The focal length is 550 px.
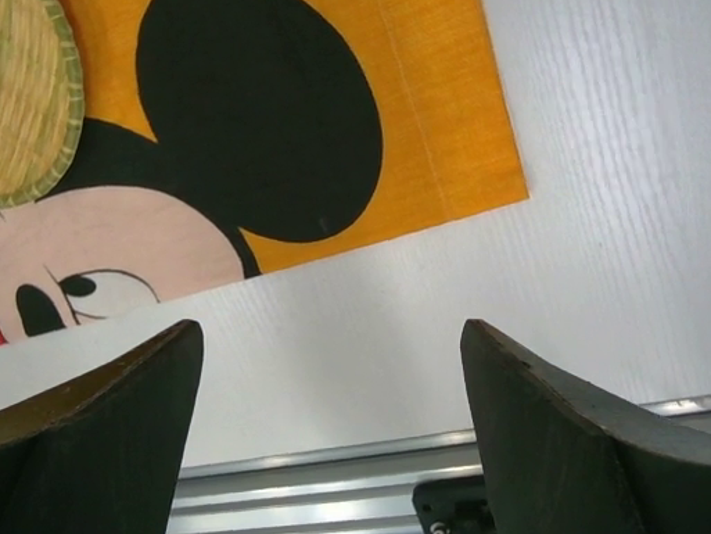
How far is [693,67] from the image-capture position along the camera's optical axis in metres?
0.262

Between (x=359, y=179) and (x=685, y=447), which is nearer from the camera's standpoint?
(x=685, y=447)

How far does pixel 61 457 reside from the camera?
0.240 ft

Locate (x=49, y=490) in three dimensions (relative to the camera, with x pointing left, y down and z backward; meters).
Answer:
(0.040, 0.029, -0.070)

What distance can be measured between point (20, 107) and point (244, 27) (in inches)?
6.20

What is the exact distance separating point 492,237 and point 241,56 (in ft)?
0.577

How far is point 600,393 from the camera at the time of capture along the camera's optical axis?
0.317 ft

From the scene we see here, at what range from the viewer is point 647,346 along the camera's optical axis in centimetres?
32.7

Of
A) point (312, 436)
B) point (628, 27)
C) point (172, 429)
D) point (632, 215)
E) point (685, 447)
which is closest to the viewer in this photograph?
point (685, 447)

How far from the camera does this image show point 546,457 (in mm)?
92

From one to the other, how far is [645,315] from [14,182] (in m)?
0.401

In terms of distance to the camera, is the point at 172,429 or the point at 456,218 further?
the point at 456,218

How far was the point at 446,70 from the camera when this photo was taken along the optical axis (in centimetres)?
28.3

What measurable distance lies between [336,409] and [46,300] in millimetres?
229

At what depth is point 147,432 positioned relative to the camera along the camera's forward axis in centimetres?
10.5

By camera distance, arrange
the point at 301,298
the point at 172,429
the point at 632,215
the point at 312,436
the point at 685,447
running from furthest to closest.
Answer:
the point at 312,436
the point at 301,298
the point at 632,215
the point at 172,429
the point at 685,447

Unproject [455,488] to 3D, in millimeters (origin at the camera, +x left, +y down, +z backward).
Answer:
(-71, 157, -390)

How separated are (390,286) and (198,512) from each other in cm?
27.8

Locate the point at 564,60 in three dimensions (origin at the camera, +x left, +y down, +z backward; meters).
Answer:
(-0.105, -0.104, -0.271)

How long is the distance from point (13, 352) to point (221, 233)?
22.4 cm

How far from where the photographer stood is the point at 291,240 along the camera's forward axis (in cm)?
33.9

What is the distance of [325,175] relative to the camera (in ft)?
1.043

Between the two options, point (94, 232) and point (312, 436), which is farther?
point (312, 436)
